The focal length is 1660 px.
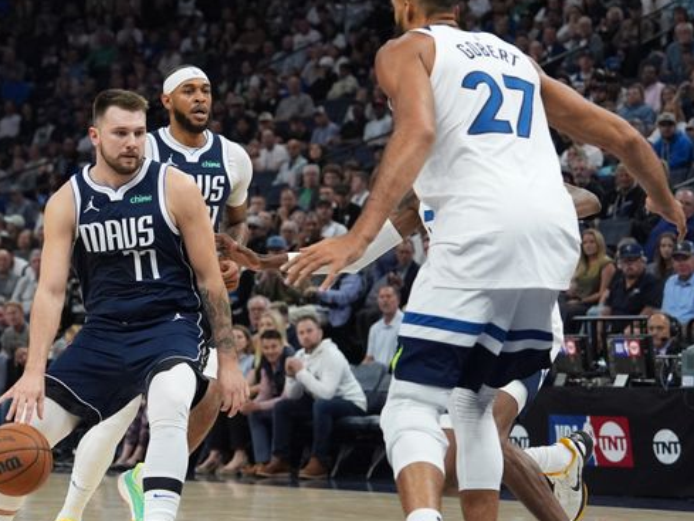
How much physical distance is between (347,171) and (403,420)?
1361 centimetres

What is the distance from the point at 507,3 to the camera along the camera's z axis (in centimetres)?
2198

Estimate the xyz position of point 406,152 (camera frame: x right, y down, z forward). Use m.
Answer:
(0.18, -0.32, 4.95)

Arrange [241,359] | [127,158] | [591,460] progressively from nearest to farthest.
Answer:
[127,158] → [591,460] → [241,359]

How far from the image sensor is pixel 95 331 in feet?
22.6

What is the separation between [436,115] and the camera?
5.20m

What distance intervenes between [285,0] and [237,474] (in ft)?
43.1

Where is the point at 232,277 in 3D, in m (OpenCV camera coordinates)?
(-0.52, 0.08, 7.52)

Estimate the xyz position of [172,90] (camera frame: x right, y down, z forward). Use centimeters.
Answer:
(-84, -82, 794)

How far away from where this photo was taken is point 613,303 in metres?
14.3

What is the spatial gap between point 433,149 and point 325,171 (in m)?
13.2

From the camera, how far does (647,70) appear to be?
17.7m

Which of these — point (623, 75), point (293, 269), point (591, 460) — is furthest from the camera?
point (623, 75)

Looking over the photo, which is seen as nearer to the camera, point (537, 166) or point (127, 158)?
point (537, 166)

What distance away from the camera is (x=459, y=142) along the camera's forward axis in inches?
205

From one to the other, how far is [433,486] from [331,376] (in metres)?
9.91

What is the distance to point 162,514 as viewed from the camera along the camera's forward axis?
21.0 feet

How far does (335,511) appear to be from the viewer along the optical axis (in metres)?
11.4

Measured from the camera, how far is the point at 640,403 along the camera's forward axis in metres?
13.0

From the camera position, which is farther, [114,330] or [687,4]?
[687,4]

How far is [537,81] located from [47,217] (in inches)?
91.2

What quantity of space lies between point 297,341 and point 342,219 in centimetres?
154

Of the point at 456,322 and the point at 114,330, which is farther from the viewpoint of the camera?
the point at 114,330
